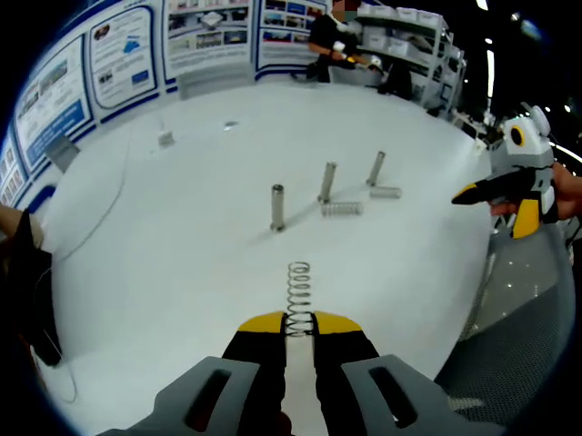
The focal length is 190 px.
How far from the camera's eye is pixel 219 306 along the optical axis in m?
0.155

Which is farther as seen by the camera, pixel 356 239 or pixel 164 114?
pixel 164 114

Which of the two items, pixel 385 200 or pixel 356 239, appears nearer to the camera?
pixel 356 239

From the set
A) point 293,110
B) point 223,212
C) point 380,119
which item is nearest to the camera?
point 223,212

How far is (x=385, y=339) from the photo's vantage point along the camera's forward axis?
13.9 cm

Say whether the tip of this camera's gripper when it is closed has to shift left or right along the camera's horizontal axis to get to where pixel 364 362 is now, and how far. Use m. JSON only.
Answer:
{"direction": "right", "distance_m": 0.021}

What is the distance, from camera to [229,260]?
0.187 m

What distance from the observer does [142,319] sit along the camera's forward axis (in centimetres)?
13.0

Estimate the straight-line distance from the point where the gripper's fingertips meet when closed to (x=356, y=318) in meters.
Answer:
0.073

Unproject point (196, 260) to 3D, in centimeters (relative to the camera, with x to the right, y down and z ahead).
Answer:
(-10.3, 4.0, 18.3)

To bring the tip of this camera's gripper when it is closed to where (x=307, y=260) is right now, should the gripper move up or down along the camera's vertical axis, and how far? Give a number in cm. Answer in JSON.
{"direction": "up", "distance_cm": 2.0}

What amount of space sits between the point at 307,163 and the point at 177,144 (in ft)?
0.983

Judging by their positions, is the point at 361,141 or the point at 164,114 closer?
the point at 361,141

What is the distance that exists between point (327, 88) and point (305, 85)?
0.532ft

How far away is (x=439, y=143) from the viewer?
523 mm

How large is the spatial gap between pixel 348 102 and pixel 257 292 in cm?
81.9

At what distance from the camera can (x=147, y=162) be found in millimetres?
310

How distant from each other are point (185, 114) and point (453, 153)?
3.158 feet

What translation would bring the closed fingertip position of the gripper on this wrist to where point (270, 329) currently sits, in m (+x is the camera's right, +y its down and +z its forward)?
(-0.015, -0.007, -0.034)

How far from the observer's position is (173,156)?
0.319 meters

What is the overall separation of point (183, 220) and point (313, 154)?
242 mm

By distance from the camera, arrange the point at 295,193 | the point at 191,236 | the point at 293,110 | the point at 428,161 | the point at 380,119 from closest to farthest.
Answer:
the point at 191,236 → the point at 295,193 → the point at 428,161 → the point at 293,110 → the point at 380,119

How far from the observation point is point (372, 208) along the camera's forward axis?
25.0cm

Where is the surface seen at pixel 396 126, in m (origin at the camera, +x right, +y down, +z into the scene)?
(0.349, -0.327, 0.535)

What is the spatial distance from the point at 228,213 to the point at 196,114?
0.494 metres

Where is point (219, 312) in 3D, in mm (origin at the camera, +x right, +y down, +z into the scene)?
(-67, 81, 151)

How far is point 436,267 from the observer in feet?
0.625
